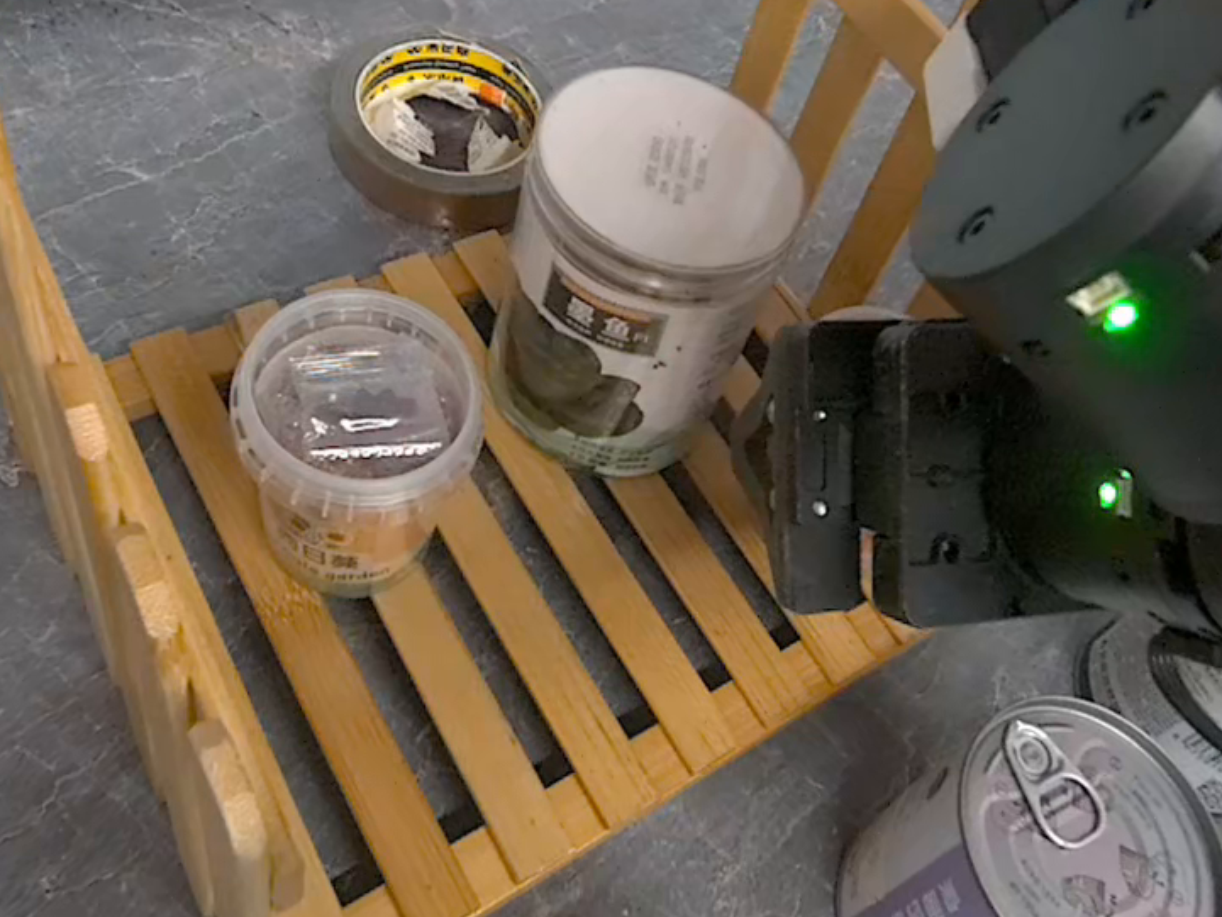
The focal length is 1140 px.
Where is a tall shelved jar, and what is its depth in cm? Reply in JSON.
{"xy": [646, 263], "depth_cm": 31.6}
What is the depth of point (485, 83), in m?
0.512
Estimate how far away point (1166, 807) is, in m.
0.305
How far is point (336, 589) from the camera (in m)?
0.348
